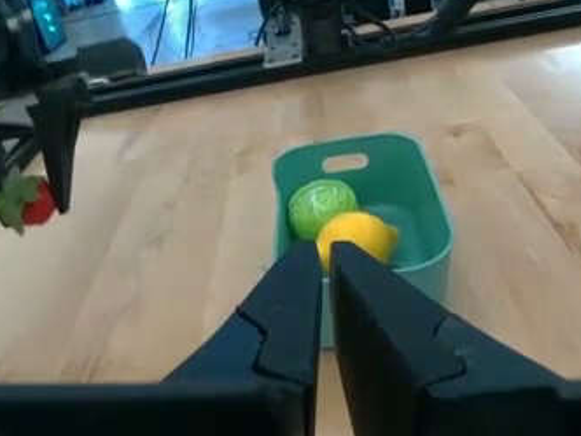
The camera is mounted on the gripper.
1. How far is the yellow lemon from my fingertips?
24.1 cm
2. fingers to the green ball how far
27.0 cm
